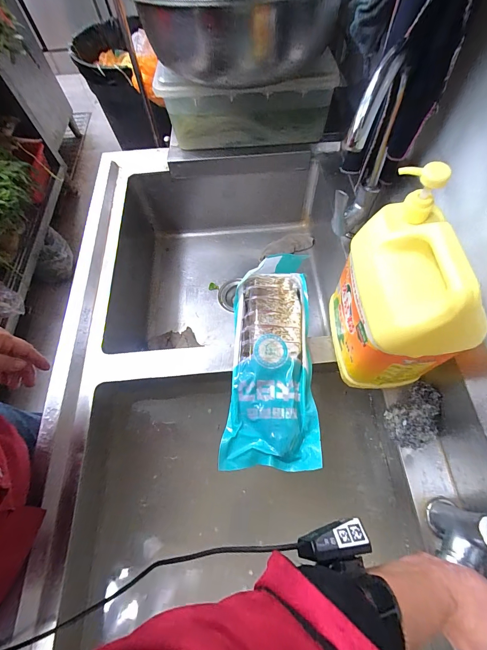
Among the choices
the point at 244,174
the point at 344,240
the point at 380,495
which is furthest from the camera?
the point at 244,174

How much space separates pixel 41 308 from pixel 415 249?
69.12 inches

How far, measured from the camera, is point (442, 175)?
0.310 meters

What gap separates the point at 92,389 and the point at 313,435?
39.8 cm

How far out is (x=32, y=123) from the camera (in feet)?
5.092

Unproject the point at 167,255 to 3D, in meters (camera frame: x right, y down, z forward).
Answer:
(-0.247, -0.230, 0.991)

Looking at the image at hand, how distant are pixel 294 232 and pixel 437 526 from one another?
82.4 centimetres

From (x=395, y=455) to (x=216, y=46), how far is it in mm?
801

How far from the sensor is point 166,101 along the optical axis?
70.3 cm

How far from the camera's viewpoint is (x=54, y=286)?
5.259 feet

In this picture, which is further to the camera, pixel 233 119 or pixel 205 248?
pixel 205 248

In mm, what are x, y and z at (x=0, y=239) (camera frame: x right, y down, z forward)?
(-1031, -367, 1309)

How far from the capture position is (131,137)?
4.622 feet

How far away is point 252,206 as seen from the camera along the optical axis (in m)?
0.944

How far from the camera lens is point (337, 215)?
60.0 cm

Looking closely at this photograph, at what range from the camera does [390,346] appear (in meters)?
0.351

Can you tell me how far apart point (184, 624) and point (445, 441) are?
0.445m

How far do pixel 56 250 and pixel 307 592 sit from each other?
1.796 m

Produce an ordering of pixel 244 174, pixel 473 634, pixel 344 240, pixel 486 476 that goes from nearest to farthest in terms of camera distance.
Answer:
pixel 473 634
pixel 486 476
pixel 344 240
pixel 244 174

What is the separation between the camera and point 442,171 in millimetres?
309

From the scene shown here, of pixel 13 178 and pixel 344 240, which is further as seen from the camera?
pixel 13 178

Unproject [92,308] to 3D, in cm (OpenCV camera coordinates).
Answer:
(-31.0, -3.5, 63.6)
